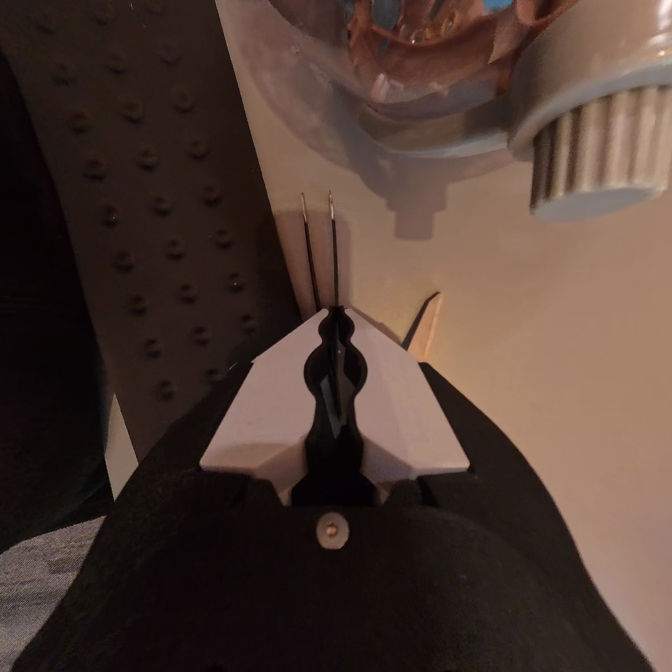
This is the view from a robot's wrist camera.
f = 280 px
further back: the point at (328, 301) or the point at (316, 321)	the point at (328, 301)
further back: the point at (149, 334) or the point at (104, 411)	the point at (104, 411)
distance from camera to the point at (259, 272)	141 millimeters
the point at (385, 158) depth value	150 millimeters
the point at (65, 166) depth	131 millimeters
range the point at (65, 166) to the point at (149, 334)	85 millimeters
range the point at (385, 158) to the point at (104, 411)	212 millimeters
